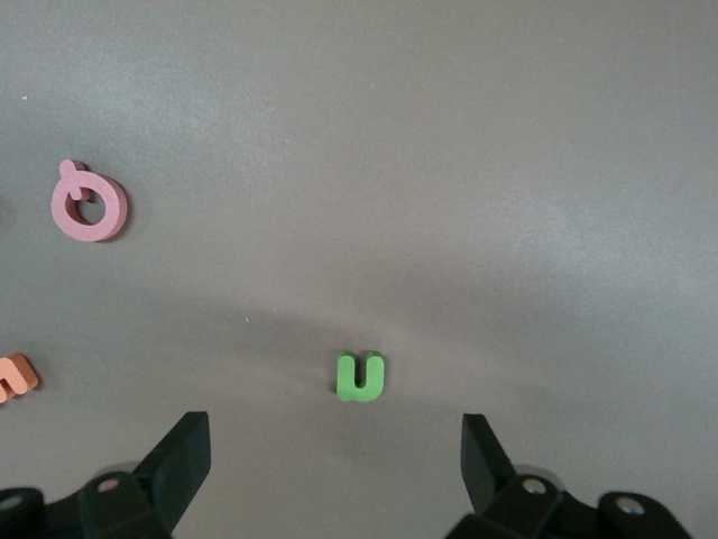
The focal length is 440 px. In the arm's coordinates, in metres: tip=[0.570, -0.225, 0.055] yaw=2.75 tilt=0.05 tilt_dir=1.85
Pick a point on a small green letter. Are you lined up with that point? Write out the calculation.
Small green letter: pixel (365, 390)
Going straight down, the gripper lands at: (338, 384)
Gap right in the image ≈ 0.013 m
Gap up in the image ≈ -0.003 m
Image right, in the arm's axes = (cos(yaw), sin(yaw)) = (cos(2.75), sin(2.75)) = (-0.924, 0.382)
Image up, in the arm's axes = (-sin(yaw), cos(yaw)) = (-0.382, -0.924)
Move = gap right * image right + gap up * image up = 0.013 * (-0.924, 0.382) + (-0.003) * (-0.382, -0.924) = (-0.011, 0.008) m
Target = tip + move = (0.570, -0.225) + (-0.011, 0.008) = (0.559, -0.217) m
Length of the move = sqrt((-0.011)^2 + 0.008^2) = 0.014 m
Lined up (within 0.02 m)? 0.014 < 0.02, so yes
